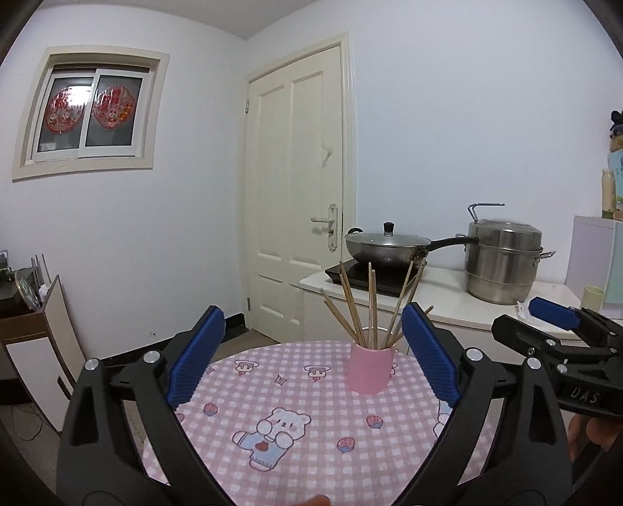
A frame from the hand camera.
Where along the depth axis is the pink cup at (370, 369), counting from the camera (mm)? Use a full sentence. In camera coordinates, the pink cup at (370, 369) has a depth of 356 millimetres.
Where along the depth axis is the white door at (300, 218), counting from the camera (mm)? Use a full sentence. In camera coordinates, the white door at (300, 218) has a depth of 1402 millimetres.
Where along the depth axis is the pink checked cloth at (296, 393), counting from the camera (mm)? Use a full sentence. In camera coordinates, the pink checked cloth at (296, 393) has a depth of 373 millimetres.
